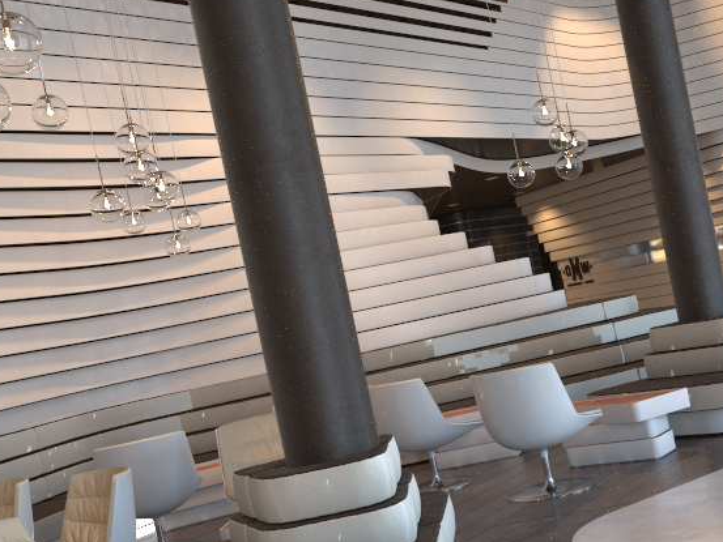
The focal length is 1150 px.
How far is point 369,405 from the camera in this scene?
4.49 m

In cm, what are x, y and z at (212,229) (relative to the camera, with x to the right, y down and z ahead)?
(-119, -33, 942)

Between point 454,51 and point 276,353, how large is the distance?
29.1 ft

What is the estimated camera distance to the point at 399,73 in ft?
38.6

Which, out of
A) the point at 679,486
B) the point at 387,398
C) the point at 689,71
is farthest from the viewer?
the point at 689,71

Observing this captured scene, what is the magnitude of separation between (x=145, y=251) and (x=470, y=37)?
218 inches

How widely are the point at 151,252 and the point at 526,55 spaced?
671 cm

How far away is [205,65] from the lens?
4509 millimetres

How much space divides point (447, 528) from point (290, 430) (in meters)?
0.83

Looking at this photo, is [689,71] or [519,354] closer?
[519,354]

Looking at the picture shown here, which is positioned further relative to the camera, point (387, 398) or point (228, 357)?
point (228, 357)

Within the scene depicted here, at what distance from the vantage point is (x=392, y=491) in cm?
428

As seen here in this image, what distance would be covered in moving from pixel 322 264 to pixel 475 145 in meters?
9.34

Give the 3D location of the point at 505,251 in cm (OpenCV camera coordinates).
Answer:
(263, -36, 2099)

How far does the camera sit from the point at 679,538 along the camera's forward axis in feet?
15.9

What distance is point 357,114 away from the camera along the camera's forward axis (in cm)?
1107

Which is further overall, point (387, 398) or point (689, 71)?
point (689, 71)

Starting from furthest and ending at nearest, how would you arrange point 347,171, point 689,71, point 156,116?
point 689,71
point 347,171
point 156,116

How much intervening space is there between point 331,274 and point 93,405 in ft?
17.0

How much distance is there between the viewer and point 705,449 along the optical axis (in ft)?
22.5

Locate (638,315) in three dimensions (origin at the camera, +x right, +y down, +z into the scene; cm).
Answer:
(241, 38, 989)

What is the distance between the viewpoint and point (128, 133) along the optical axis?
5905 millimetres

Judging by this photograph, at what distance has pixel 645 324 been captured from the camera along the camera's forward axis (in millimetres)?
9835
